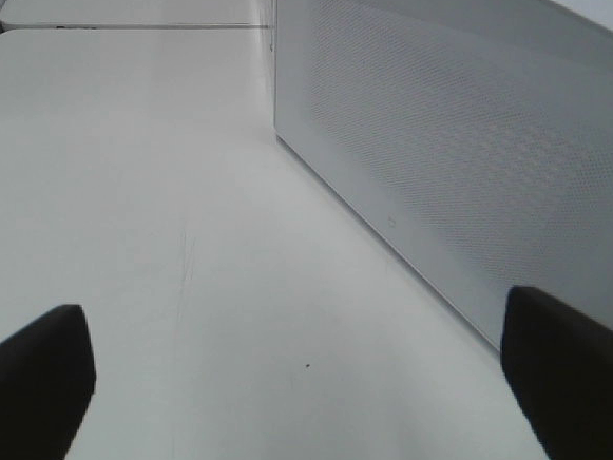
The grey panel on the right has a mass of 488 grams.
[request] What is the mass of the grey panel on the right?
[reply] 488 grams
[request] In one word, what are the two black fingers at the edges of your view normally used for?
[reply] Gripping
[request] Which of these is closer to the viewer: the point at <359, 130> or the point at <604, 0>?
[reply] The point at <604, 0>
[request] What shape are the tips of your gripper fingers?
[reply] Rounded
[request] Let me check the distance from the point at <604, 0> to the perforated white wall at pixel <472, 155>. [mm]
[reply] 114 mm
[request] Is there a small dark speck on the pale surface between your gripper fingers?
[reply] Yes, there is.
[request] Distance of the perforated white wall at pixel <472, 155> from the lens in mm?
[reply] 333 mm
